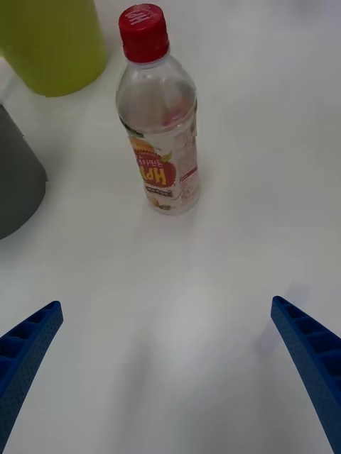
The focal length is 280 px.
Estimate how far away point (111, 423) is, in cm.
26.3
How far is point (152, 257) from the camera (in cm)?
32.8
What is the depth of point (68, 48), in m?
0.414
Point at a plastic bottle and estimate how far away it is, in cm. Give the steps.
Position in the image: (160, 121)
Edge pixels: (117, 110), (196, 107)
Apparent size = sqrt((196 - 117)^2 + (110 - 107)^2) = 79 px
Real size ≈ 6.4 cm
Depth = focal length * real size / apparent size = 280 * 6.4 / 79 = 22.7 cm
